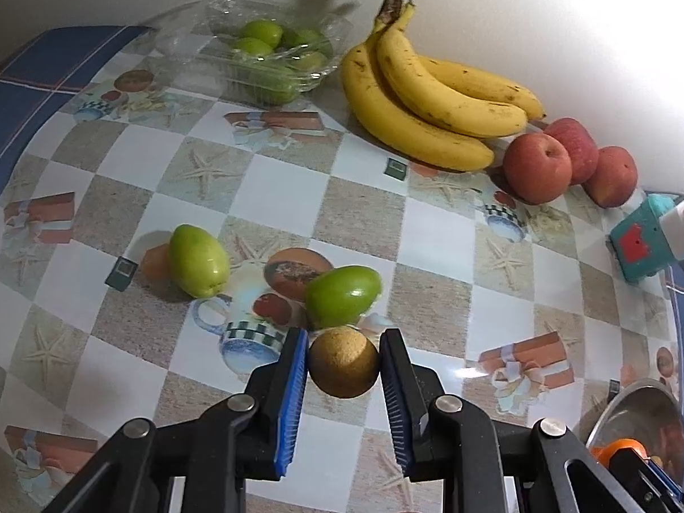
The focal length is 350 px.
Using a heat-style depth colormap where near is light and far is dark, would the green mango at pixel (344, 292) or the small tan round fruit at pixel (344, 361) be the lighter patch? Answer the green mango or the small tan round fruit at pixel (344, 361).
the small tan round fruit
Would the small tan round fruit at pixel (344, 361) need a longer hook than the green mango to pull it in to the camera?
no
